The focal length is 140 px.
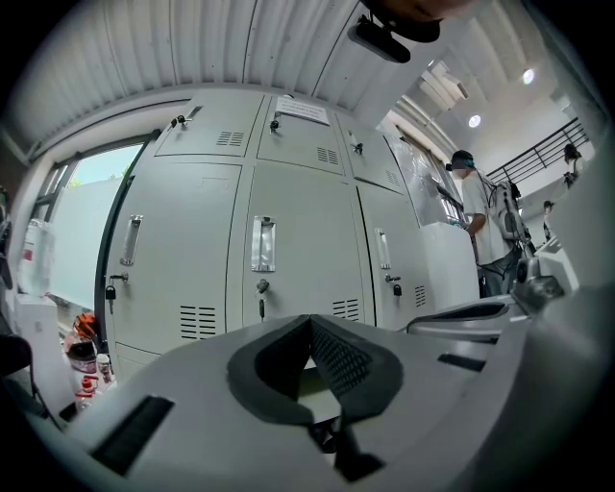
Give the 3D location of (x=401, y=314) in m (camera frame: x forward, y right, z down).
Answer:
(0.327, 0.247, 0.185)

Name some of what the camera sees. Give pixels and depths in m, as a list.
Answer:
- recessed handle (262, 243): 0.265 m
- key (261, 307): 0.203 m

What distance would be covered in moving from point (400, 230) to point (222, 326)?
0.52 metres

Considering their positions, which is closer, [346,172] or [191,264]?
[191,264]

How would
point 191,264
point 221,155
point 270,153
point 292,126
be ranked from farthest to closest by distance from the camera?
point 292,126 > point 270,153 > point 221,155 > point 191,264

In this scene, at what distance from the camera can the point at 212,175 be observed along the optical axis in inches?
10.78

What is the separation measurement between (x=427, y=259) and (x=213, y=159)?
72.8 cm

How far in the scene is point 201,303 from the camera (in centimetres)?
21.0

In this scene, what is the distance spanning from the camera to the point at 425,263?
430 mm

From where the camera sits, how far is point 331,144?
1.409ft

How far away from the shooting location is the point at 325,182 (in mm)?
367

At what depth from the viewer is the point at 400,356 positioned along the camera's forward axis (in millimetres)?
44

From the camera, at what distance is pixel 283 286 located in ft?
0.84

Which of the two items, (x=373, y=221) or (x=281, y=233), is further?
(x=373, y=221)

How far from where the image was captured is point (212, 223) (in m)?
0.25

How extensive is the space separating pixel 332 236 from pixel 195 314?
31.4 centimetres

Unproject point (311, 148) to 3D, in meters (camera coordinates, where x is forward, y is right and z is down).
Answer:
(0.393, 0.010, -0.295)

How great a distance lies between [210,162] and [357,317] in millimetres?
495
